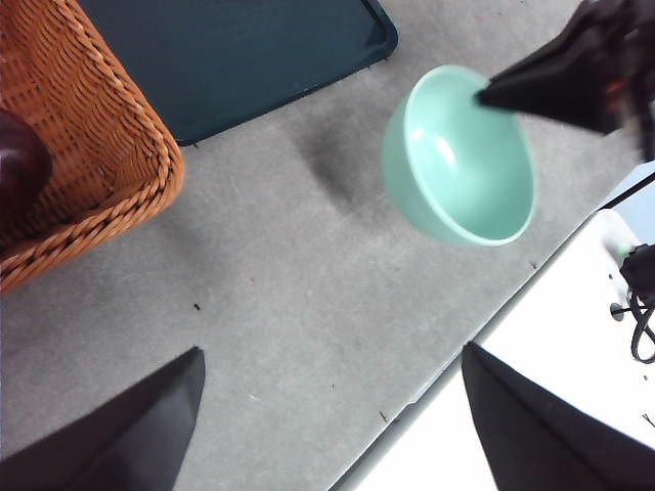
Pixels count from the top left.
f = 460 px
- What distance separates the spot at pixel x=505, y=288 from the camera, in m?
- 0.434 m
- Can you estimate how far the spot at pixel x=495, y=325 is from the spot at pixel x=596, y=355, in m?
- 0.120 m
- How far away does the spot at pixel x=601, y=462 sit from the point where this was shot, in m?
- 0.070 m
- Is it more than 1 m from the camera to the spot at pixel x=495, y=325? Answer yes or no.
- No
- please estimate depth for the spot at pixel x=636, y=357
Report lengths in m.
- 0.477 m
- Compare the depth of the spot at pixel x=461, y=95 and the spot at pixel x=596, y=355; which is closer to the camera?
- The spot at pixel x=461, y=95
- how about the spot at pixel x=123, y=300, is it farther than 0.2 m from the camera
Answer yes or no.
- Yes
